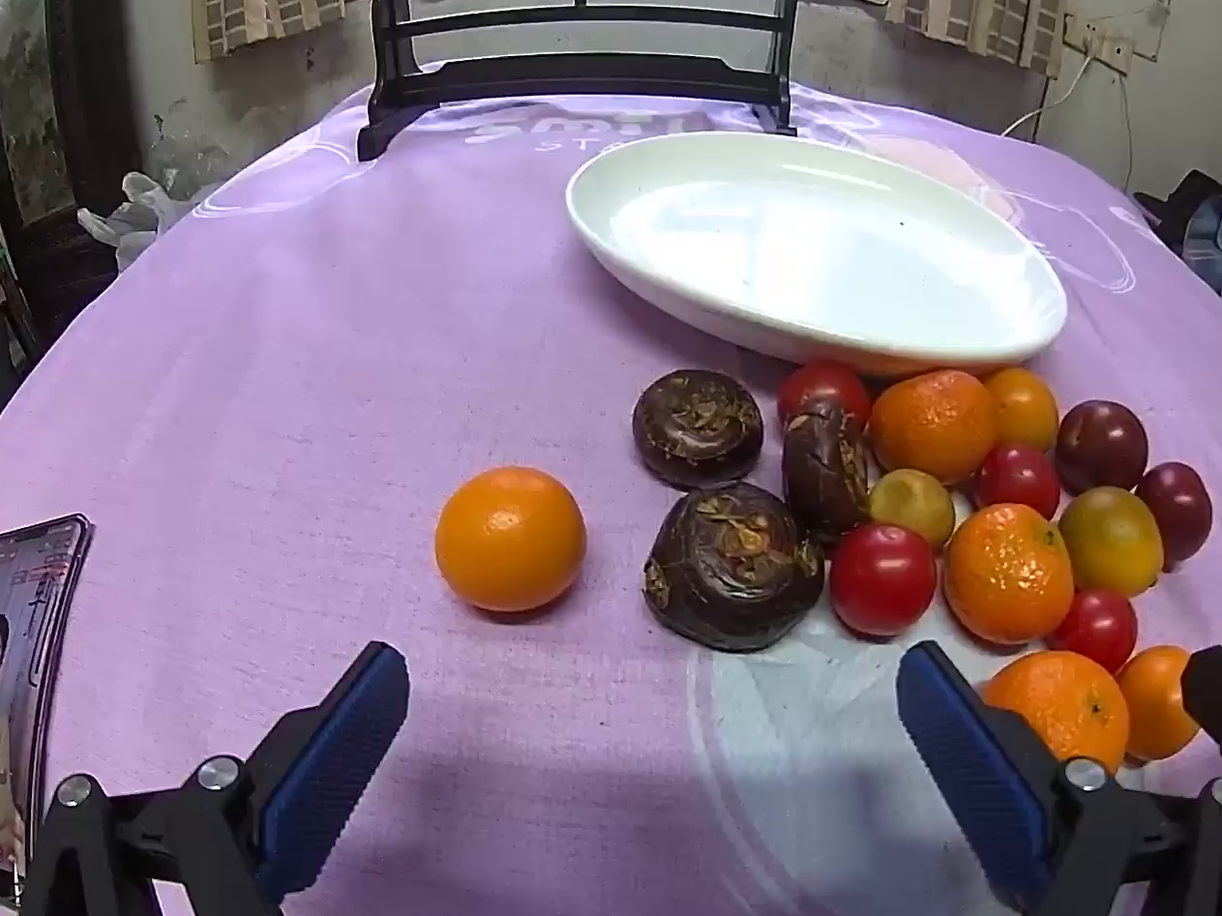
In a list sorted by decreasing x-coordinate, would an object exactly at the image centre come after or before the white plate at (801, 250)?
After.
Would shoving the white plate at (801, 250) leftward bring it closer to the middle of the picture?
Yes.
